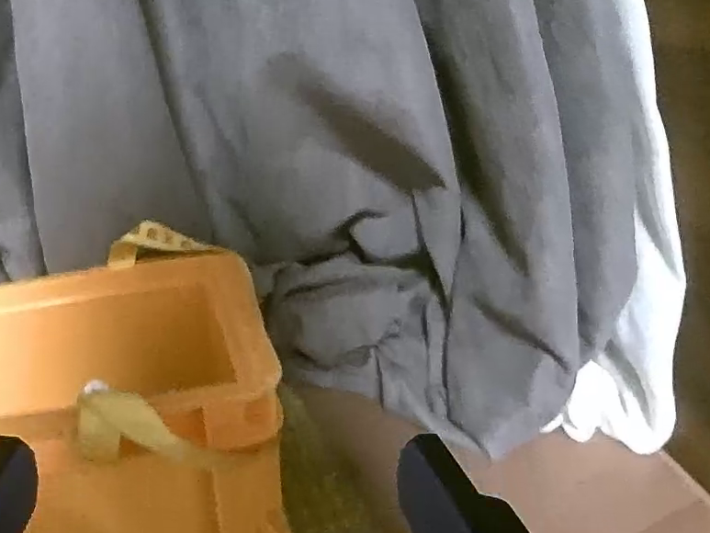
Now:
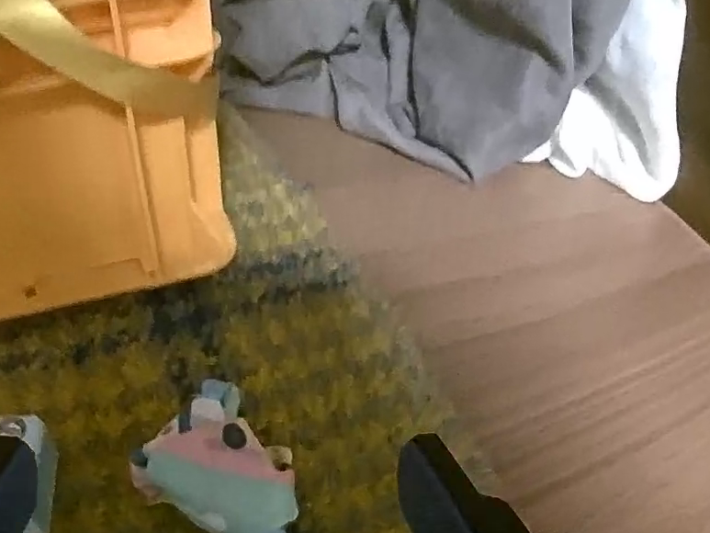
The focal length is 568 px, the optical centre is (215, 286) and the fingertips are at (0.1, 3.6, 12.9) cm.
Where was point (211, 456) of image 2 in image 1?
out of view
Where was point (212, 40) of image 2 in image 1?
[278, 417]
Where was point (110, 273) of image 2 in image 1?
out of view
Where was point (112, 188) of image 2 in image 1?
[198, 512]
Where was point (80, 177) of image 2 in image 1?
[175, 505]
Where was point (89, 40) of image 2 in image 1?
[188, 442]
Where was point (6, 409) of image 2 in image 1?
out of view
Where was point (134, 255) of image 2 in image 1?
out of view
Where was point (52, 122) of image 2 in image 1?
[157, 473]
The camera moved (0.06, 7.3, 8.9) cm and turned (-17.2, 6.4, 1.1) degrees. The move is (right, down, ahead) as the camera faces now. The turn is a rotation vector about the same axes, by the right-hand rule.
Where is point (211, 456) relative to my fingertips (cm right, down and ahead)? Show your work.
Match in image 1: out of view, so can't triangulate
Depth: about 15.9 cm
Right of the camera = (x - centre x) * depth / focal length = (211 - 215) * 15.9 / 568 = -0.1 cm
Down from the camera = (y - centre y) * depth / focal length = (456 - 286) * 15.9 / 568 = 4.8 cm
Offset = (right, down, depth) - fingertips = (-0.1, 4.8, 15.9) - (0.1, 3.6, 12.9) = (-0.2, 1.2, 3.0) cm
Would the fingertips close on that exact spot? no
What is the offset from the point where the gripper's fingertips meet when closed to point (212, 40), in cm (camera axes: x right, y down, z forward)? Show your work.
Match in image 1: (278, 417)
Lens distortion: too large to triangulate
Depth: about 19.2 cm
Right of the camera: about -0.1 cm
Down from the camera: about -8.9 cm
Offset = (right, down, depth) - fingertips = (-0.1, -8.9, 19.2) - (0.1, 3.6, 12.9) = (-0.2, -12.5, 6.3) cm
Would the fingertips close on that exact spot? no
